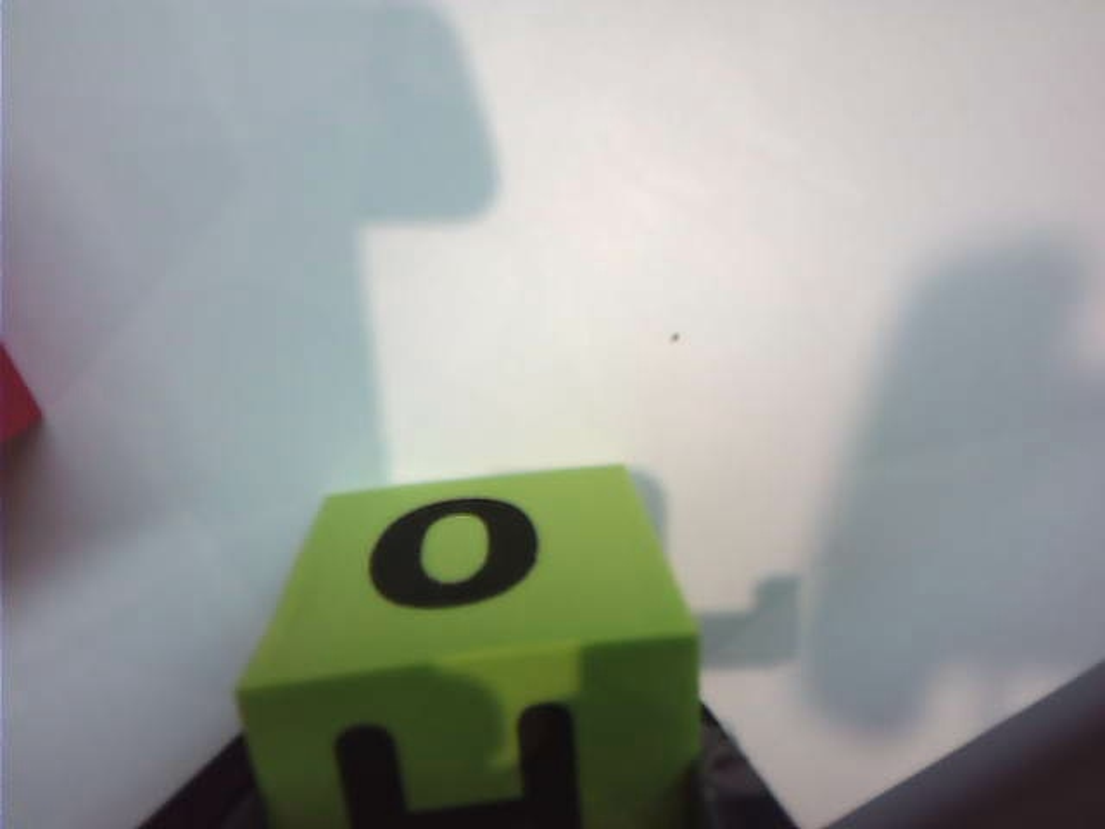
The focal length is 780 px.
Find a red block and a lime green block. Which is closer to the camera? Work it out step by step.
Red block: at (21, 413), depth ≈ 11.8 cm
Lime green block: at (454, 605), depth ≈ 9.4 cm
Depths: 9.4 < 11.8
Answer: lime green block
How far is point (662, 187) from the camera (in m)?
0.121
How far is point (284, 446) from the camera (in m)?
0.128
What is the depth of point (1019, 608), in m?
0.152
